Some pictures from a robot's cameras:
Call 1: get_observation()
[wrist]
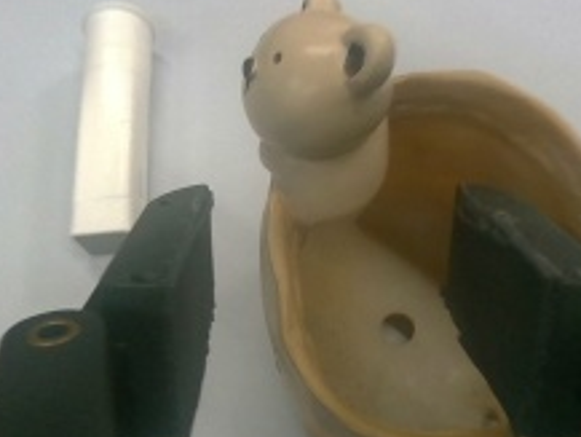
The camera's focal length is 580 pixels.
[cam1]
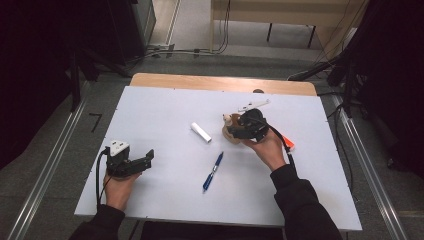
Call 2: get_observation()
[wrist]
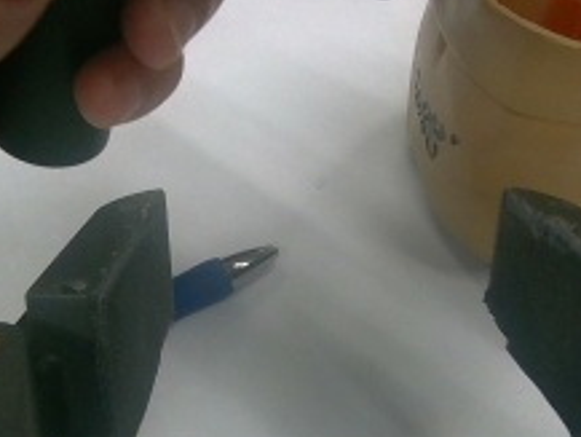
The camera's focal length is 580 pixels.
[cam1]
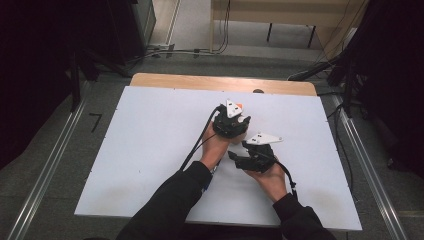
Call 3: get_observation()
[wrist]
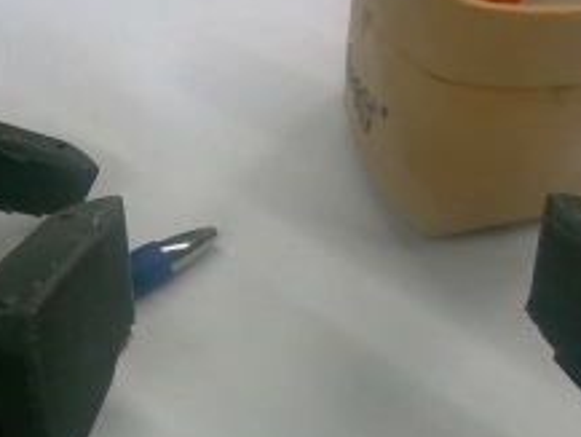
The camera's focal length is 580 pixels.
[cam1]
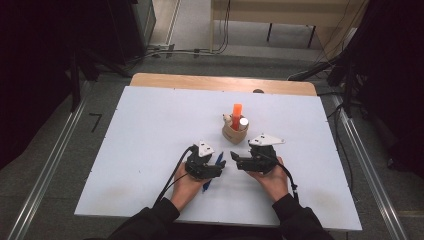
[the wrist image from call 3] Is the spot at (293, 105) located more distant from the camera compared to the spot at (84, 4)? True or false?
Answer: False.
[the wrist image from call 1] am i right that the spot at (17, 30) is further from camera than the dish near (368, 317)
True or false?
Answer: True.
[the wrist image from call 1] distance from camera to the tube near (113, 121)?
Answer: It's about 19.0 centimetres away.
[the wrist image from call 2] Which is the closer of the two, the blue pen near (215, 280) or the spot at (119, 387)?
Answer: The spot at (119, 387) is closer to the camera.
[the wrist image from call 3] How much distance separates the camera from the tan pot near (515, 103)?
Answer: Depth: 11.9 centimetres.
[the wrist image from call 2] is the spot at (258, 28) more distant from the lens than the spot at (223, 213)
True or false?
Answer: True.
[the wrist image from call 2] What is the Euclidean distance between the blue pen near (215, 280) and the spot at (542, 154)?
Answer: Close to 8.7 centimetres.
